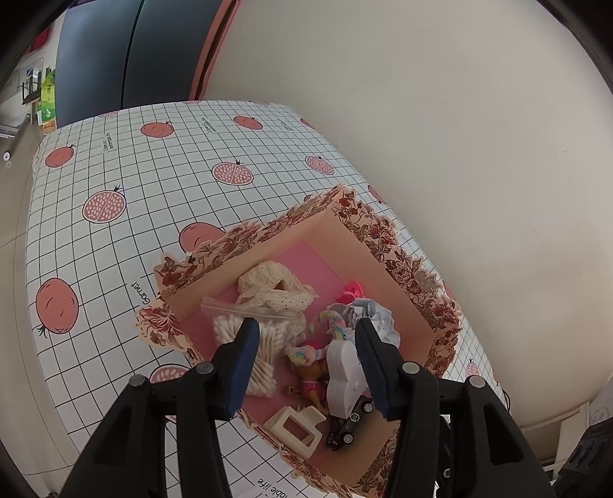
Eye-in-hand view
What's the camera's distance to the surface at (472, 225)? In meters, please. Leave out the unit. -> 0.45
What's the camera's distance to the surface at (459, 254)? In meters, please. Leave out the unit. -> 0.49
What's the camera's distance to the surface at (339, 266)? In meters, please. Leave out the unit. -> 0.32
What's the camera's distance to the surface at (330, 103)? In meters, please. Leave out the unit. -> 0.60
